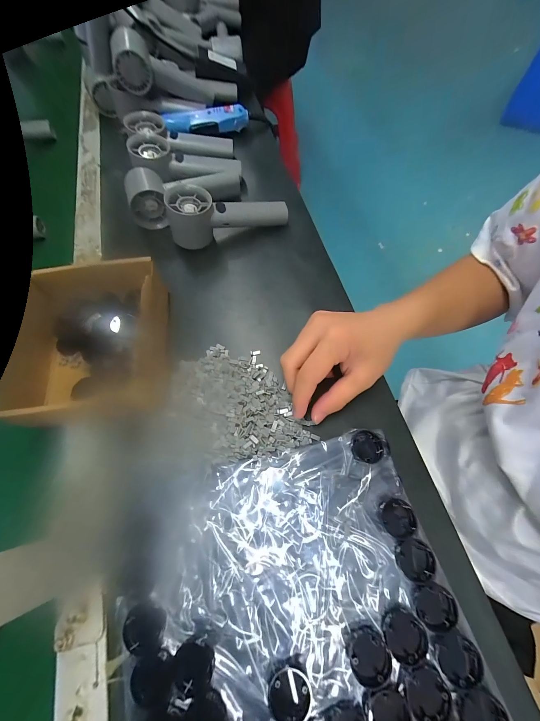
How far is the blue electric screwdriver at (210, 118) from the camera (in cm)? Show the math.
Opposite edges: (166, 127), (249, 116)
Actual span parallel to the image plane ≈ 14.5 cm
Apparent span = √((249 - 166)² + (127 - 116)²) = 84 px
Focal length ≈ 270 px
Distance = focal length · actual span / apparent span = 270 · 14.5 / 84 = 46.6 cm
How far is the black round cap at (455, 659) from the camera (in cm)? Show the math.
Opposite edges: (448, 631), (471, 687)
Actual span parallel to the image plane ≈ 4.4 cm
Apparent span = √((471 - 448)² + (687 - 631)²) = 61 px
Distance = focal length · actual span / apparent span = 270 · 4.4 / 61 = 19.5 cm
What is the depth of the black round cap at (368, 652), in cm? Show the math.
Opposite edges: (354, 628), (380, 686)
Actual span parallel to the image plane ≈ 4.7 cm
Apparent span = √((380 - 354)² + (686 - 628)²) = 64 px
Distance = focal length · actual span / apparent span = 270 · 4.7 / 64 = 19.8 cm
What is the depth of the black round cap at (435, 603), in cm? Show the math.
Opposite edges: (433, 581), (433, 631)
Actual span parallel to the image plane ≈ 3.9 cm
Apparent span = 631 - 581 = 50 px
Distance = focal length · actual span / apparent span = 270 · 3.9 / 50 = 21.1 cm
